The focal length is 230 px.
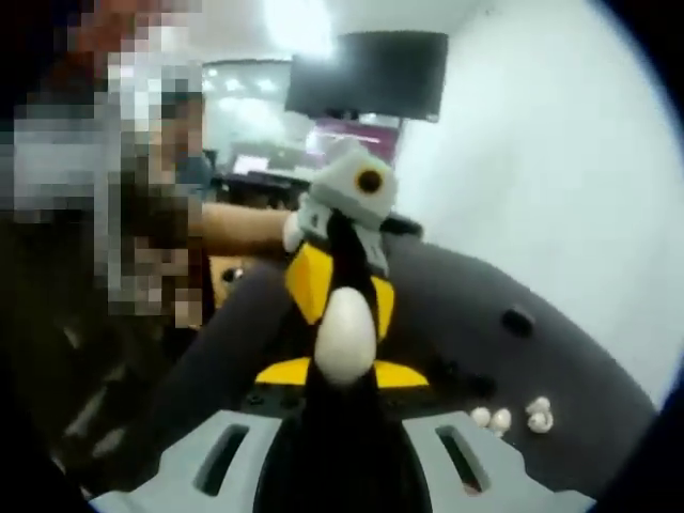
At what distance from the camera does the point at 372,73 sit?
57.3 centimetres

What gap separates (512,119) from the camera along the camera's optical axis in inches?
22.75

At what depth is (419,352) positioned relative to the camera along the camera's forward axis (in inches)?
6.32

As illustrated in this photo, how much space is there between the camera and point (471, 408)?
0.105 meters

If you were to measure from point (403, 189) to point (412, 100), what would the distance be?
1306 millimetres

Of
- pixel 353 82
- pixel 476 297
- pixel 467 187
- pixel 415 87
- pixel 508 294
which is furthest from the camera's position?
pixel 467 187

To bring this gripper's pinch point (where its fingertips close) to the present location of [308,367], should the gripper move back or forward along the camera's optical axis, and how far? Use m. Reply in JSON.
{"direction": "back", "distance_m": 0.030}

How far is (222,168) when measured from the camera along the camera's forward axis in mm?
2275

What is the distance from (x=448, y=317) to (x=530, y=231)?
0.589m

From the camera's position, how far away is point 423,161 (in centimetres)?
145.7

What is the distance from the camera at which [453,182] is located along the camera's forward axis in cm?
106.0

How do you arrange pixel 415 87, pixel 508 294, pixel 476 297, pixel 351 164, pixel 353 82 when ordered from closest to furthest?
pixel 351 164 < pixel 476 297 < pixel 508 294 < pixel 415 87 < pixel 353 82

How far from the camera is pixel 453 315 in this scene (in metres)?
0.239

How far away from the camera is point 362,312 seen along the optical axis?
0.113 meters

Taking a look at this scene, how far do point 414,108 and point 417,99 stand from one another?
0.031 m

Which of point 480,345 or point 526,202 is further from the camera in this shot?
point 526,202

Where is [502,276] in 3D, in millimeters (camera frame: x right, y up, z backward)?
(487, -55, -566)

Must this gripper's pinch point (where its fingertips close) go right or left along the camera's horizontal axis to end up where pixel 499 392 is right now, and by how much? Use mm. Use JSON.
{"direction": "right", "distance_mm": 108}

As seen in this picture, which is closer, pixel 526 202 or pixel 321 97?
pixel 526 202

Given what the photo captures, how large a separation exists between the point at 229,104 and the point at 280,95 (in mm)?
656

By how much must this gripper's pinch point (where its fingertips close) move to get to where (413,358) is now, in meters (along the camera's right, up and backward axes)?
(0.041, -0.020, -0.024)

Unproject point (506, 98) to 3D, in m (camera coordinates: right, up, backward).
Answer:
(0.691, 0.676, -0.587)

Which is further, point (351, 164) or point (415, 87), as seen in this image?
point (415, 87)

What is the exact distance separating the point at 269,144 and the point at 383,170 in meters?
2.587

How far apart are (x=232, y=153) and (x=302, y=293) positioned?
9.104 feet

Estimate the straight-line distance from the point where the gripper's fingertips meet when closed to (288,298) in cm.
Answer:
9.1

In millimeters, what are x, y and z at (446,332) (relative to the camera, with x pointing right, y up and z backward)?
(101, -73, -197)
